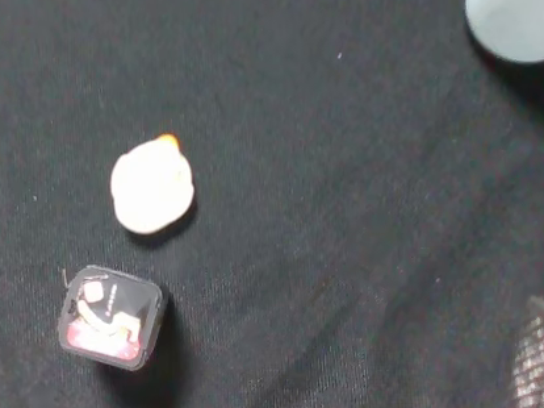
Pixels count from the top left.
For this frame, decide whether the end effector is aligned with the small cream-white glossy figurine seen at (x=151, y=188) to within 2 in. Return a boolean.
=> False
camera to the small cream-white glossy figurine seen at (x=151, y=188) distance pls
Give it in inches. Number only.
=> 17.3
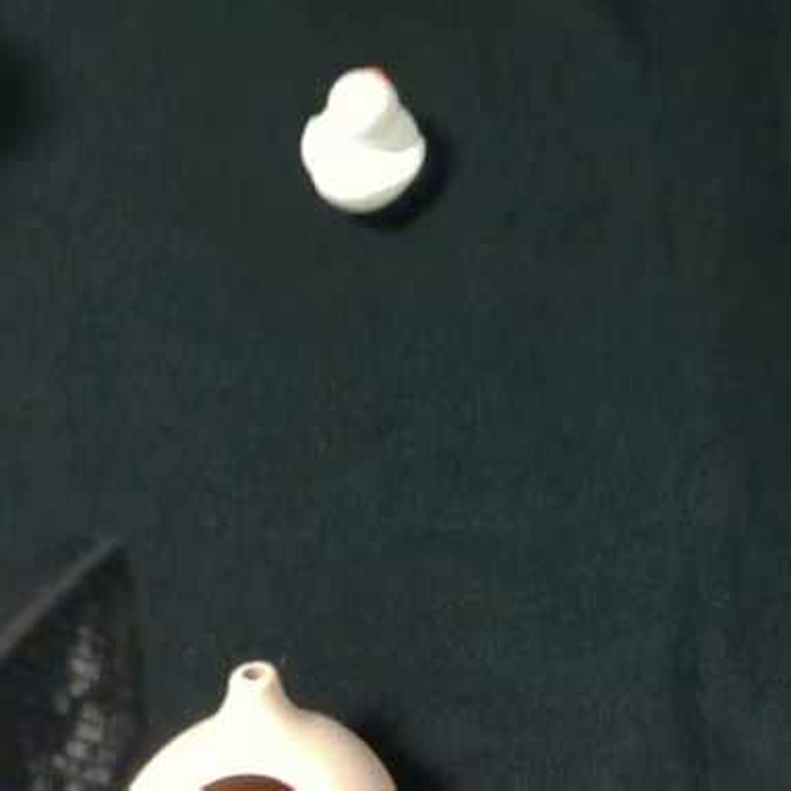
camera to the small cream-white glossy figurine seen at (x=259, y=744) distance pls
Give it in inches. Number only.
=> 14.4
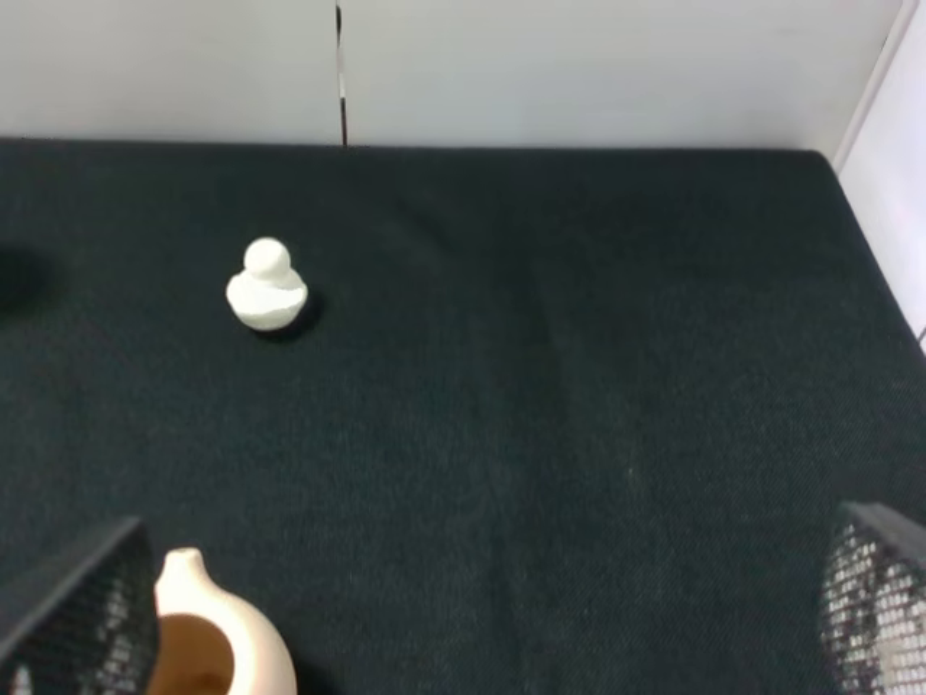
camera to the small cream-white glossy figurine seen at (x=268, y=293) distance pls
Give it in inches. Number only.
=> 20.1
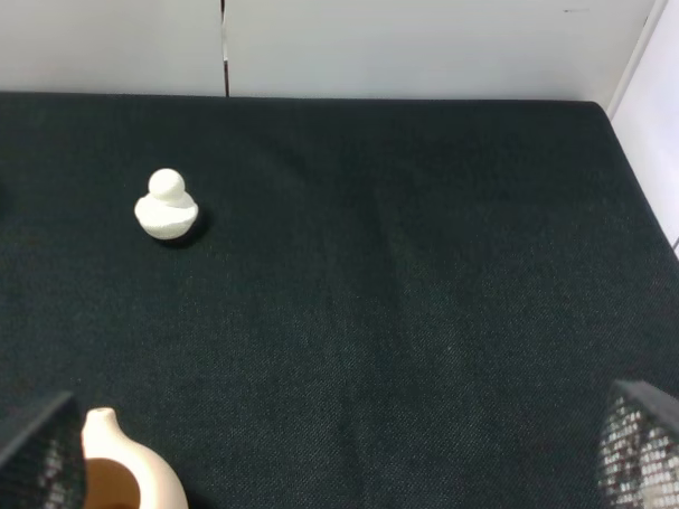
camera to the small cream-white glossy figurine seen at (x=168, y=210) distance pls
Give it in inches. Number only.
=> 20.0
